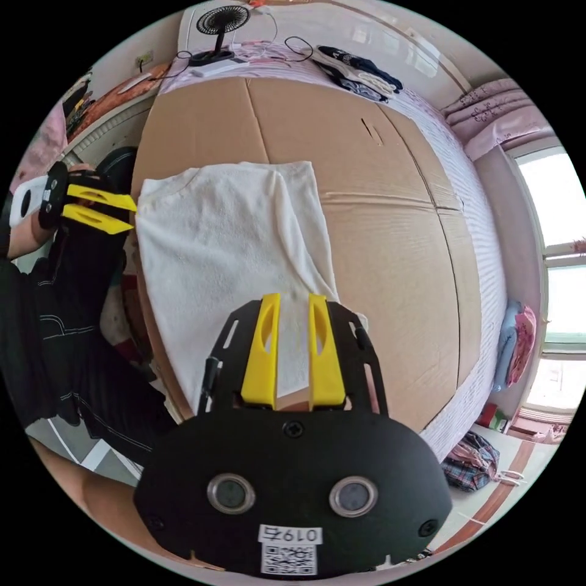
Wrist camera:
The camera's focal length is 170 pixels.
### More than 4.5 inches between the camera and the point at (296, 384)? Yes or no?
yes

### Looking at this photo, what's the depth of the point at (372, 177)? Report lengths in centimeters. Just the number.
35.3

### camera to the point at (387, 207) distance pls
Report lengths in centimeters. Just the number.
36.3

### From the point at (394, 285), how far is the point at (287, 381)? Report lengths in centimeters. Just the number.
31.1

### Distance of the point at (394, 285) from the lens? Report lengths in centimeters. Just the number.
35.9

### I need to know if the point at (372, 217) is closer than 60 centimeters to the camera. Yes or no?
yes

